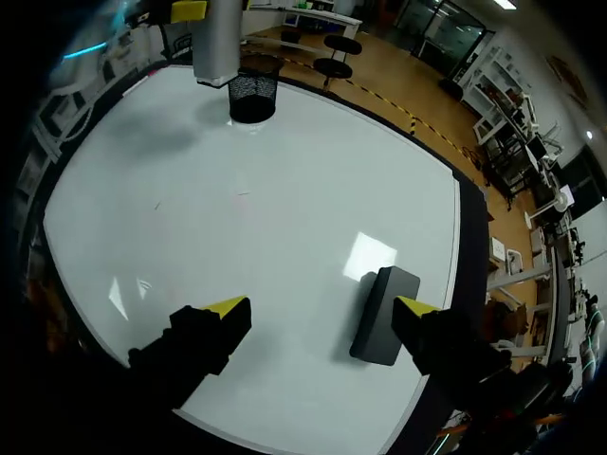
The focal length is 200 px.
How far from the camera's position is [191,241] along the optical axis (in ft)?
0.670

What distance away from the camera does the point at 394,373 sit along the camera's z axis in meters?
0.197

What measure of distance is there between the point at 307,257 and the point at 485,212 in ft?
1.462

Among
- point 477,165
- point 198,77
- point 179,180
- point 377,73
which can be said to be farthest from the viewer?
point 377,73

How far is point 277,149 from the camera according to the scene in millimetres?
275

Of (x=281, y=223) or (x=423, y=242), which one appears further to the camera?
(x=423, y=242)

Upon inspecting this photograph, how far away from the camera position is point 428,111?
2024 millimetres

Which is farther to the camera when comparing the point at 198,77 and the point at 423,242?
the point at 423,242

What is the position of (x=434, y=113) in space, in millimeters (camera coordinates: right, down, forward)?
(1612, -1573, 2067)

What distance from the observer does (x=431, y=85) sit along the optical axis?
2607 mm

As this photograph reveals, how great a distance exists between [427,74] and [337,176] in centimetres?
487.8

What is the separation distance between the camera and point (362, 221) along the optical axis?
0.863 ft

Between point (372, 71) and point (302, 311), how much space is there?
10.086 feet

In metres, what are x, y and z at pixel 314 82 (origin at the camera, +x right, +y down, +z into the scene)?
(-0.032, -1.475, 1.649)

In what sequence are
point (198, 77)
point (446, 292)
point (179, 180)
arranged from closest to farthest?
point (198, 77) → point (179, 180) → point (446, 292)

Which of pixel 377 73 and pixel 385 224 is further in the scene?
pixel 377 73

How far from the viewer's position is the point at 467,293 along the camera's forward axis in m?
0.267

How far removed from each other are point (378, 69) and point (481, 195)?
2.972m

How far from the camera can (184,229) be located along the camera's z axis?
206 millimetres

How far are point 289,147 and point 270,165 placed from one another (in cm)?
4.5

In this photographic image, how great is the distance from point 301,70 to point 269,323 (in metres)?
2.394

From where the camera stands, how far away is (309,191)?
0.858ft

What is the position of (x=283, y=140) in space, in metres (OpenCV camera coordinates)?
(-0.053, -0.133, 0.283)
